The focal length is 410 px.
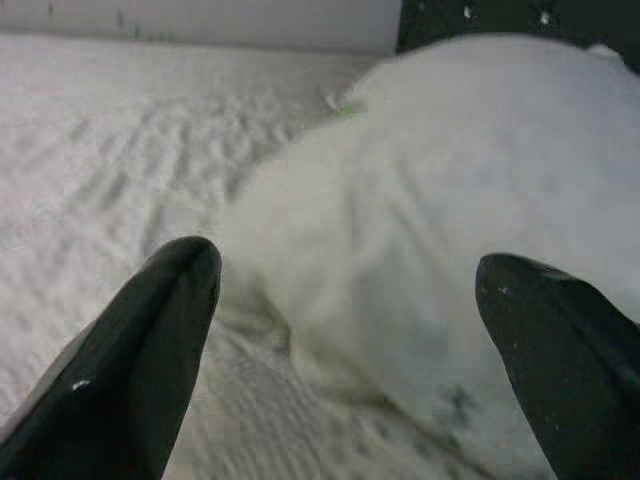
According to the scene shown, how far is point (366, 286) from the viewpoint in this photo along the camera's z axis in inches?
7.55

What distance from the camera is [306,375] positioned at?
0.239 m

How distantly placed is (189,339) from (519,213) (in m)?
0.150

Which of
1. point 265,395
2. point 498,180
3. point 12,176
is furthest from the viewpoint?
point 12,176

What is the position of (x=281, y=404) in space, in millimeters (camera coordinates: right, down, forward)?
(-24, 94, 228)

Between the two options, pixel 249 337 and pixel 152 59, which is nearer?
pixel 249 337

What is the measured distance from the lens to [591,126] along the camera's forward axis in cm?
20.5

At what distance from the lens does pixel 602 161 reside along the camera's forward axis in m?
0.185

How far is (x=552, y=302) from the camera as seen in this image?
72 mm

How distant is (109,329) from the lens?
0.063 meters

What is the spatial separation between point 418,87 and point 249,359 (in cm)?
20.5

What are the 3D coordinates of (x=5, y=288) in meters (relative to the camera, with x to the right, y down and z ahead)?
(-0.226, 0.036, 0.288)

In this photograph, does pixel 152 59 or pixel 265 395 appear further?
pixel 152 59

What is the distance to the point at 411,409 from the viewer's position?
202 millimetres

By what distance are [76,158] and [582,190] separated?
0.512 meters

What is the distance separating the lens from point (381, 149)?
0.716 feet

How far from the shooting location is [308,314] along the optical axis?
203 millimetres

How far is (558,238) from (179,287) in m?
0.153

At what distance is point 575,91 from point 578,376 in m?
0.227

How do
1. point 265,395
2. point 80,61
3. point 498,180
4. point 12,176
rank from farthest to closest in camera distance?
point 80,61, point 12,176, point 265,395, point 498,180

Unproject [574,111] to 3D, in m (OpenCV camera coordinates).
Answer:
(0.134, -0.067, 0.216)

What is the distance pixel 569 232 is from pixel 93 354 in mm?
173

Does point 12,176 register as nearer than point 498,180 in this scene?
No
